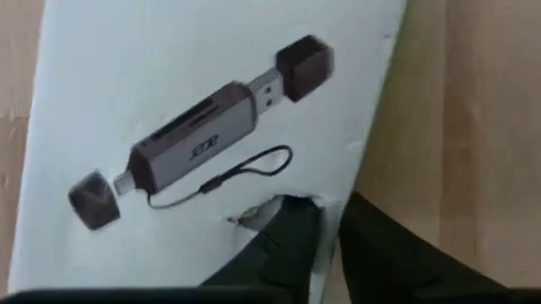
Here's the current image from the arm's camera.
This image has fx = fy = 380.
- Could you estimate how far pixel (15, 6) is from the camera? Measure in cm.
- 11.2 cm
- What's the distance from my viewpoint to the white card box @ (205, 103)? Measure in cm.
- 9.4 cm
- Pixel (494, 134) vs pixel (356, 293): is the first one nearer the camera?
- no
